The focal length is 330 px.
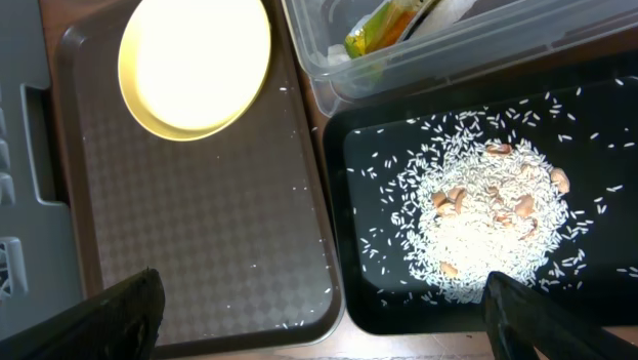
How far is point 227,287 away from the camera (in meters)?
0.345

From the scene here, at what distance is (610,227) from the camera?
0.849ft

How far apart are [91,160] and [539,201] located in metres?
0.477

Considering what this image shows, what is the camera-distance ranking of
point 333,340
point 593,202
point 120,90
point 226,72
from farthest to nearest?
point 120,90, point 226,72, point 333,340, point 593,202

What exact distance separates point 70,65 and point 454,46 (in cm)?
45.2

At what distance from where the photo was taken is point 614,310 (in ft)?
0.827

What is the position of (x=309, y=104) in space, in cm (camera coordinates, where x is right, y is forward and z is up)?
(-0.9, 33.1, 7.5)

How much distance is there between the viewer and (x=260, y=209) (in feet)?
1.112

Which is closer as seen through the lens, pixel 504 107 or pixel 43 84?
pixel 504 107

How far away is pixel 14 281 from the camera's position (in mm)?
343

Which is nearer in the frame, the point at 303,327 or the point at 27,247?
the point at 303,327

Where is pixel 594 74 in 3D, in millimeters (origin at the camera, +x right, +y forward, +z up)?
(218, 261, 84)

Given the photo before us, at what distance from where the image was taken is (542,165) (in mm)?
273

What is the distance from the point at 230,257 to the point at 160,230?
0.304 ft

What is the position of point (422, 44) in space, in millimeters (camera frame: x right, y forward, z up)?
(67, 214, 88)

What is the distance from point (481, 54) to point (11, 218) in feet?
1.595

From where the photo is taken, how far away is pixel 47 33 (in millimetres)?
434

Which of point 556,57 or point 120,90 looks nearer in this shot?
point 556,57

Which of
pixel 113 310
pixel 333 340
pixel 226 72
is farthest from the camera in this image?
pixel 226 72

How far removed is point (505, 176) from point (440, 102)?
3.31 inches

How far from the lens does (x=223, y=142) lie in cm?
35.4

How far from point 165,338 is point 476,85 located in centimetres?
40.4

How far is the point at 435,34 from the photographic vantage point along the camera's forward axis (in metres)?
0.212
